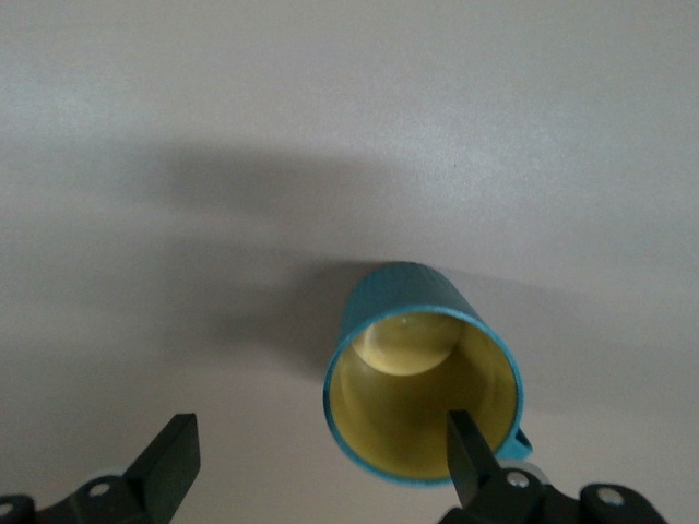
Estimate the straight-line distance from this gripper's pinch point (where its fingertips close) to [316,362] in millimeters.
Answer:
104

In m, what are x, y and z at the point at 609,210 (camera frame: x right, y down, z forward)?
(0.147, -0.031, 0.240)

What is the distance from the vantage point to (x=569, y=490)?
0.925ft

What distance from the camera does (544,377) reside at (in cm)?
26.4

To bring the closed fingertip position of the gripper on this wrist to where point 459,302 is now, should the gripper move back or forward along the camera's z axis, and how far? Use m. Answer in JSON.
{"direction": "forward", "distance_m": 0.030}

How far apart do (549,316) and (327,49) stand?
0.200 metres

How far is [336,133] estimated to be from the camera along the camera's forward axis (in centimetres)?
23.6

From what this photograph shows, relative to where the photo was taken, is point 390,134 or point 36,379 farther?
point 36,379

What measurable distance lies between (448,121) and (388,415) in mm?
163

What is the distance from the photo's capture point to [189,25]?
22.6 centimetres

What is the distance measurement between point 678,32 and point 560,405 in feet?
0.721

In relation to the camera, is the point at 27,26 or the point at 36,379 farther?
the point at 36,379

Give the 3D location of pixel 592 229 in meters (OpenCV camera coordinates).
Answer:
(0.139, -0.020, 0.243)

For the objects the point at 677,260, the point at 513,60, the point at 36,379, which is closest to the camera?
the point at 513,60

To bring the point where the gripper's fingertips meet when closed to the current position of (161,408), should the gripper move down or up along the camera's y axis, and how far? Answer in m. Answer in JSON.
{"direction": "down", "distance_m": 0.036}

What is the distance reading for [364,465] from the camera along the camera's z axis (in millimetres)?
184

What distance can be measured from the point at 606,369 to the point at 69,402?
1.145 feet

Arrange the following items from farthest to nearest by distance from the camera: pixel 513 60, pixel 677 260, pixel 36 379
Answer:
pixel 36 379, pixel 677 260, pixel 513 60

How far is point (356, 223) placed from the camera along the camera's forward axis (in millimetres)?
246

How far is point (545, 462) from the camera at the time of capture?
0.278m

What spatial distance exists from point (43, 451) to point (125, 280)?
5.62 inches

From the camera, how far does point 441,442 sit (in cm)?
20.2

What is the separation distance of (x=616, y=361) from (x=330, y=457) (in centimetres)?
19.3

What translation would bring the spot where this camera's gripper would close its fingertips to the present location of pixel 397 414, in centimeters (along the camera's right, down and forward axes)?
(3.5, 2.1, 6.3)

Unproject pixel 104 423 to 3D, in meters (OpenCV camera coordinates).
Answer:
(-0.167, 0.107, 0.282)

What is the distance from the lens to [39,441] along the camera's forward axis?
0.940ft

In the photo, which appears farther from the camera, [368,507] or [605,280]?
[368,507]
